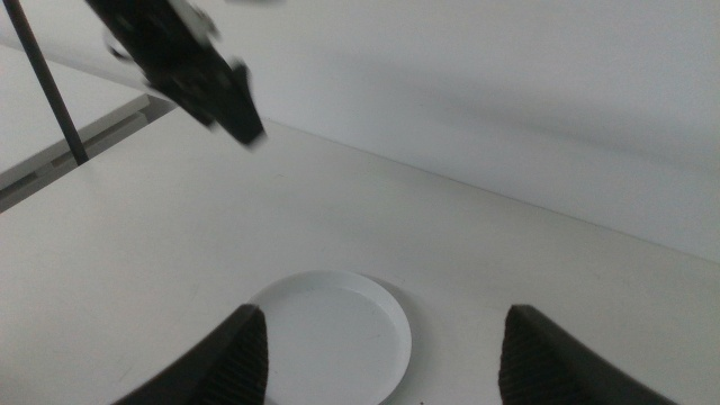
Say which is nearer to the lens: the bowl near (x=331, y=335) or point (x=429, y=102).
bowl near (x=331, y=335)

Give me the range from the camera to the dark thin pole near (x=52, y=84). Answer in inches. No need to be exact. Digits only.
29

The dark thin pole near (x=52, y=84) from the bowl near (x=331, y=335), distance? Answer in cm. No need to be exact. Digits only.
55

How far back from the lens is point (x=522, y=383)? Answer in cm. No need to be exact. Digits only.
11

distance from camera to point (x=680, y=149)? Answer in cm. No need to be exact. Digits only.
55

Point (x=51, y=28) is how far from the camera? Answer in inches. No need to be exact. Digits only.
42

